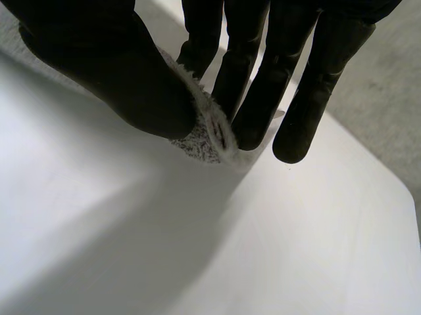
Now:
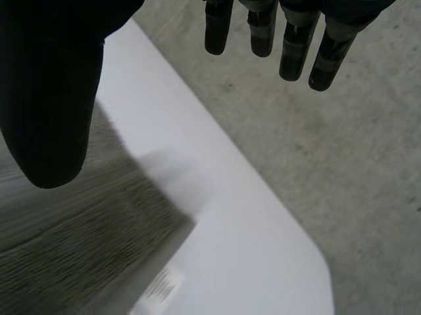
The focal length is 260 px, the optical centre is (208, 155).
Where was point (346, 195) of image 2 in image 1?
out of view
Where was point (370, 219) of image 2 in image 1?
out of view
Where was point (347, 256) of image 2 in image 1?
out of view
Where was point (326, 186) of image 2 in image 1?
[406, 118]
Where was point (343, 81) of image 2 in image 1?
out of view
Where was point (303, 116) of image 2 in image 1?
[374, 52]
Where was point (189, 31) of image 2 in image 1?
out of view
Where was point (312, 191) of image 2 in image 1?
[391, 125]
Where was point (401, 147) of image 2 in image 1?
out of view
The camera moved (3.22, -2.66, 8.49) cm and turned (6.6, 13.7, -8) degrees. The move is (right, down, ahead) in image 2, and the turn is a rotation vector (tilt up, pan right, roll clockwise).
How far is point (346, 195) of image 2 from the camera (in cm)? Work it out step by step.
In image 1: out of view, so can't triangulate
Depth by eye ≈ 53.3 cm
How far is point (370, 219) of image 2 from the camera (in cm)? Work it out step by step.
In image 1: out of view, so can't triangulate
Depth by eye ≈ 52.6 cm
